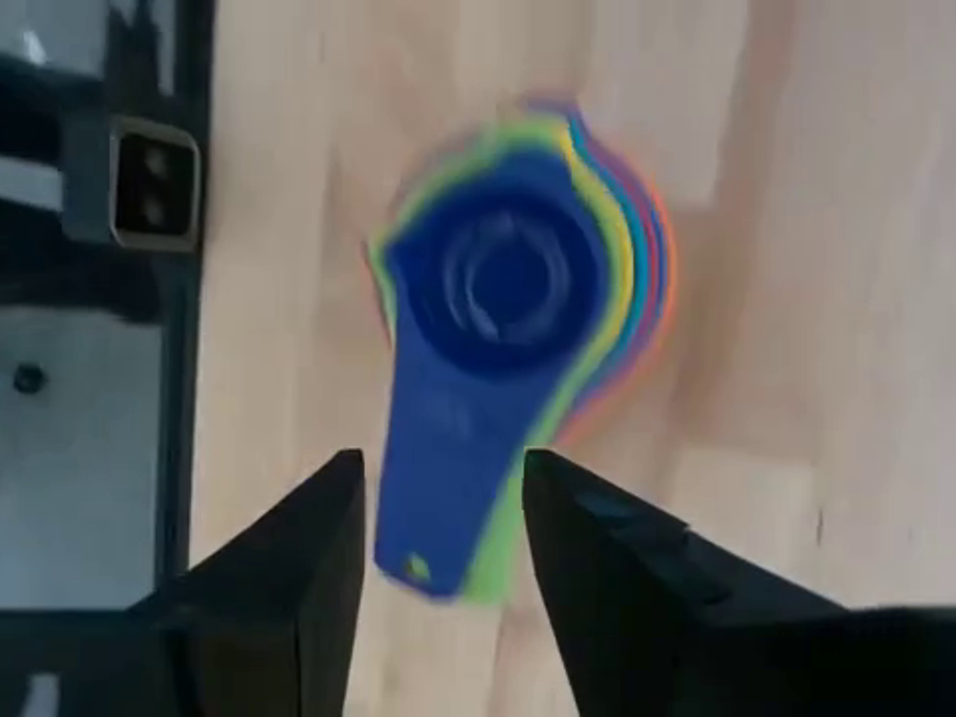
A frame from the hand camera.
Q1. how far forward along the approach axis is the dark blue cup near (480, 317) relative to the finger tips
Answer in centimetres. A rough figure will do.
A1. The dark blue cup near (480, 317) is 7 cm ahead.

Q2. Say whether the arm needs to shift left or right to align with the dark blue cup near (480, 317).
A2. Right, as far as I can tell.

